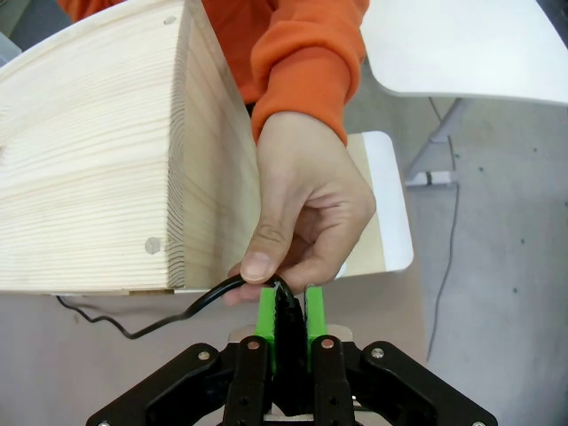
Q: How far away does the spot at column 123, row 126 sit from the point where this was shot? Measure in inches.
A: 6.0 inches
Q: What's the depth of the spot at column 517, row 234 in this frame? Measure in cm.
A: 127.5 centimetres
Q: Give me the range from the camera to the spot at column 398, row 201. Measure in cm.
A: 41.9 centimetres
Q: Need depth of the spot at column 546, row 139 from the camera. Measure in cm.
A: 135.5 centimetres
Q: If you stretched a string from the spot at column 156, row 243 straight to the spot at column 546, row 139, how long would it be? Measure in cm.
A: 203.1 centimetres
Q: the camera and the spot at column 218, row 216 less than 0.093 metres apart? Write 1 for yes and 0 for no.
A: 0
